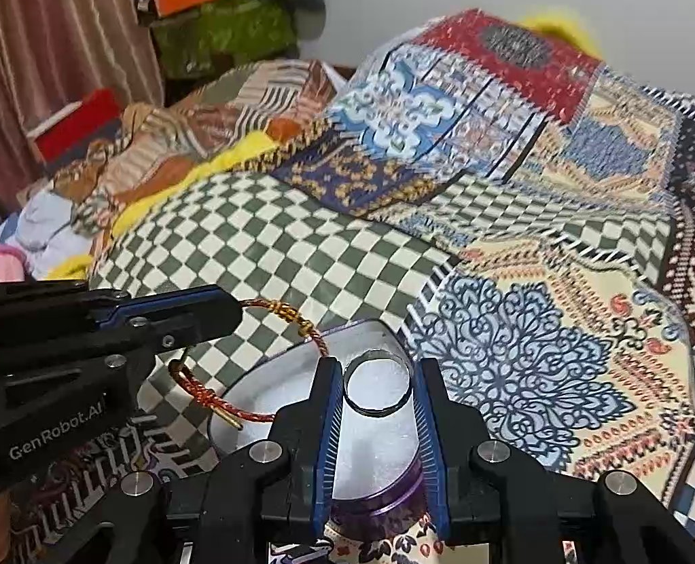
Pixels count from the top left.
Q: distance from camera to the tin near [385, 506]?
A) 8 centimeters
B) 13 centimeters
A: B
Q: Who's farther from the camera here, the point at [279, 489] or the point at [121, 326]?
A) the point at [279, 489]
B) the point at [121, 326]
A: B
Q: Need depth of the point at [76, 367] from the camera.
A) 4 centimeters
B) 16 centimeters
C) 7 centimeters
D) 10 centimeters
A: D
Q: Depth to the point at [195, 47], please.
A) 130 centimeters
B) 27 centimeters
C) 59 centimeters
A: A
Q: The point at [57, 480] is how far from the tin near [385, 506]?
A) 53 centimeters
B) 31 centimeters
C) 18 centimeters
A: C
